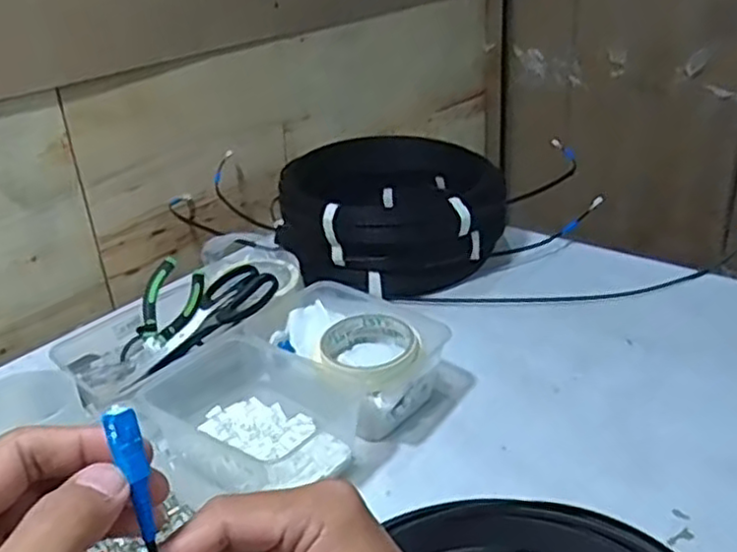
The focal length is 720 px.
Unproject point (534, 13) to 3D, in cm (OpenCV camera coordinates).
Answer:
(33.1, -52.4, 143.9)

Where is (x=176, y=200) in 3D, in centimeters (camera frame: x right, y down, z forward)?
(-27.8, -11.0, 103.7)

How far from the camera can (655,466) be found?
1.866ft

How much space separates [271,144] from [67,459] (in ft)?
3.11

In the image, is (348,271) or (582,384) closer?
(582,384)

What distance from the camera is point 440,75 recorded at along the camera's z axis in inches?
62.59

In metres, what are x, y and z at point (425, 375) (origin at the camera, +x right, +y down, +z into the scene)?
(0.051, 0.090, 0.648)

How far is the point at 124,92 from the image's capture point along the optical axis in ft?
3.21

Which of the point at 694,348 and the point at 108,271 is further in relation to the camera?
the point at 108,271

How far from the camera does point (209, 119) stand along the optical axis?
1082mm

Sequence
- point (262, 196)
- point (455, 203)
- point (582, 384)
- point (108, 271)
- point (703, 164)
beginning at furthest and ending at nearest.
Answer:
point (703, 164)
point (262, 196)
point (108, 271)
point (455, 203)
point (582, 384)

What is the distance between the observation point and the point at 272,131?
114.9 cm

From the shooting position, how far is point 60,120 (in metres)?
0.88

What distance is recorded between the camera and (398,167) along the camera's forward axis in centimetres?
102.7

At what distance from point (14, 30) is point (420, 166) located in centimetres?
52.6

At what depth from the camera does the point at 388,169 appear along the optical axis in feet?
3.39

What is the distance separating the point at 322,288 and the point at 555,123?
95.2 centimetres

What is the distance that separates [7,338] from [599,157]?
1.15 m

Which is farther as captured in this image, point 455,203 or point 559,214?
point 559,214

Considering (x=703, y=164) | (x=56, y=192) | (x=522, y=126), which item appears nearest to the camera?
(x=56, y=192)

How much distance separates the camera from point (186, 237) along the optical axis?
3.518 ft

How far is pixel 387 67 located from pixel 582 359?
785 millimetres

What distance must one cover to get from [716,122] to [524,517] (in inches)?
41.06
